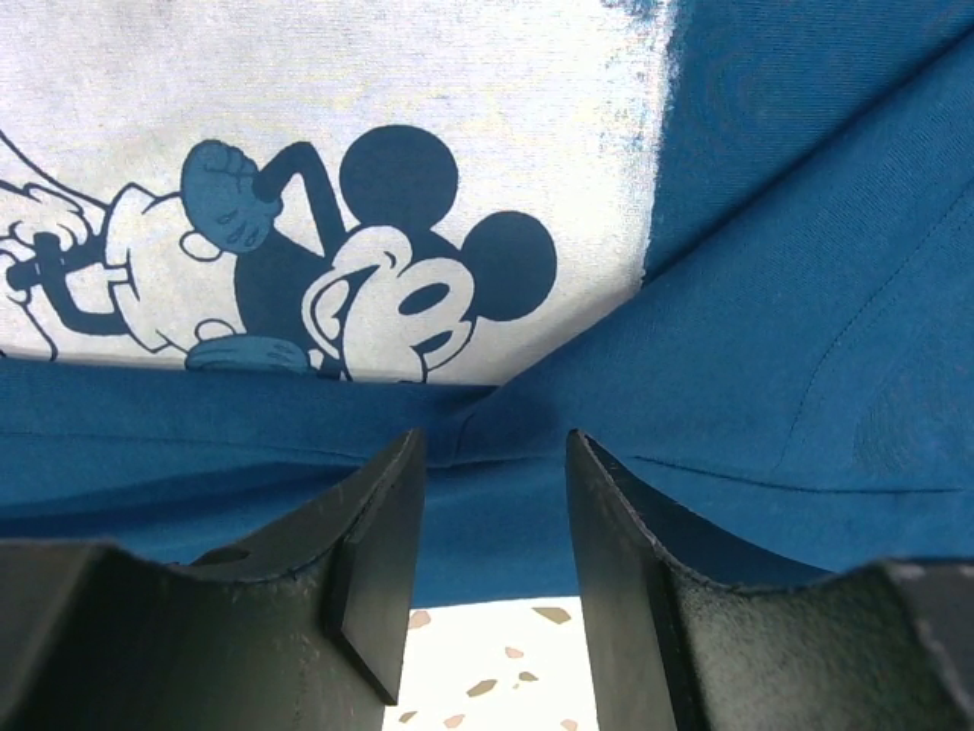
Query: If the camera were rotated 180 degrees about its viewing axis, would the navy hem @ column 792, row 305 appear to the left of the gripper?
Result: yes
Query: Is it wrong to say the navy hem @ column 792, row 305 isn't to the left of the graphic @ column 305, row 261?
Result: no
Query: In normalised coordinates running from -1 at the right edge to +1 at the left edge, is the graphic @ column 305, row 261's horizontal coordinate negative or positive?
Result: positive
